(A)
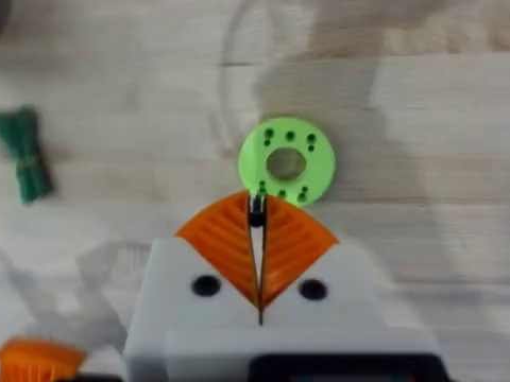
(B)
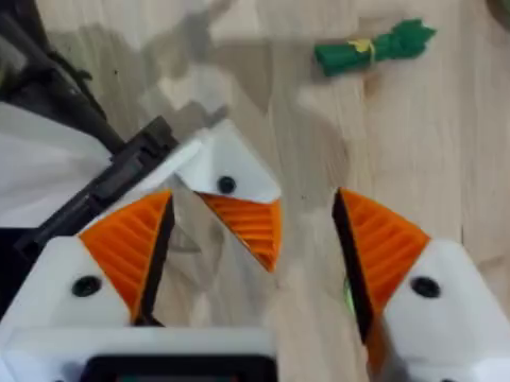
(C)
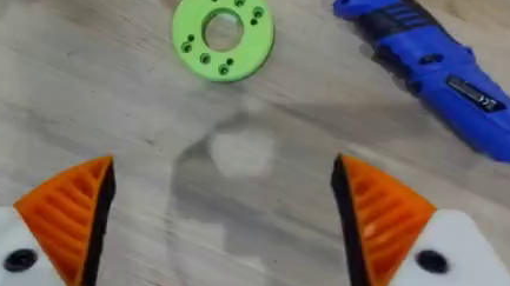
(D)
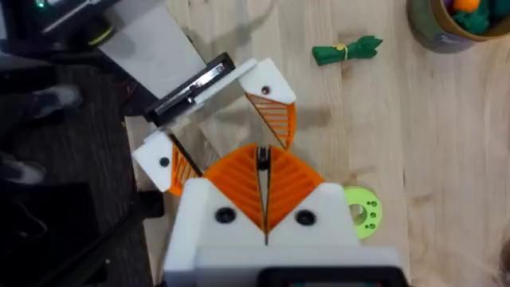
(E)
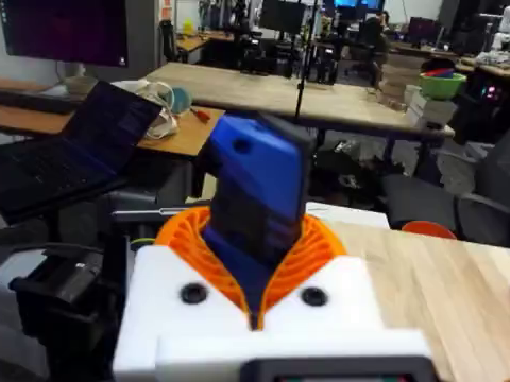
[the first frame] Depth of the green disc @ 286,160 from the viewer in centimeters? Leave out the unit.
37.6

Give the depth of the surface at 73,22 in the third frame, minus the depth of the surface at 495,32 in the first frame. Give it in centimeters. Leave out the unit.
6.6

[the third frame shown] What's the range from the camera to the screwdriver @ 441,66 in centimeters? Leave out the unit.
35.7

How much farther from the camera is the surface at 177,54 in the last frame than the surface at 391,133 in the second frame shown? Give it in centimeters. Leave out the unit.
252.2

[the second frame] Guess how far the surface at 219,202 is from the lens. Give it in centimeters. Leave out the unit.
23.3

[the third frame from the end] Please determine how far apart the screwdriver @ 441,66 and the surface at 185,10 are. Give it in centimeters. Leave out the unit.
21.5

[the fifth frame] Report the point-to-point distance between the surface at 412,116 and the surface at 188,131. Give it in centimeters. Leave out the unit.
103.3

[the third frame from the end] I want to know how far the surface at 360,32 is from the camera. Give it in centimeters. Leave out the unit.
39.0

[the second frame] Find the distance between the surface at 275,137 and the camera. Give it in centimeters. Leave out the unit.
39.3

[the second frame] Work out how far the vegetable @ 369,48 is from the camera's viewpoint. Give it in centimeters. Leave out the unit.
34.7

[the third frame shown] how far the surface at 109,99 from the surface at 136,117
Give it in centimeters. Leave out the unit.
3.0

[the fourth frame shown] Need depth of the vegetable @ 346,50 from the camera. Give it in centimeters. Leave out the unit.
44.4

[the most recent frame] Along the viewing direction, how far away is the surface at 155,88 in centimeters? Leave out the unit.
148.8

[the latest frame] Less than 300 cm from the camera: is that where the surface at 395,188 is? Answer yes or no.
Yes.

